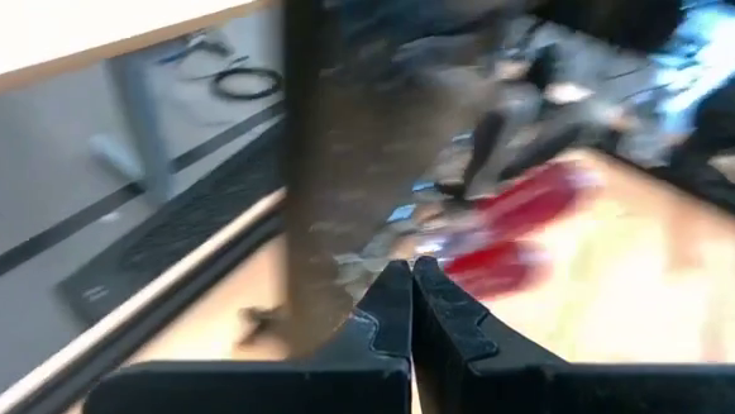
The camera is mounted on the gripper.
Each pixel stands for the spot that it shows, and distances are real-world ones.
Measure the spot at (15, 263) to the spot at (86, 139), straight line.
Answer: Around 2.0 feet
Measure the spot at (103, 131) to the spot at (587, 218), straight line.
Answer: Around 6.1 feet
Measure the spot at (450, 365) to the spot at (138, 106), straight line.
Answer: Around 4.4 feet
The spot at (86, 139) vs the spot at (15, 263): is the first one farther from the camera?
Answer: Yes
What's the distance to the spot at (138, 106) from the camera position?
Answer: Around 3.9 feet
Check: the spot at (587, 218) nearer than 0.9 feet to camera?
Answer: No
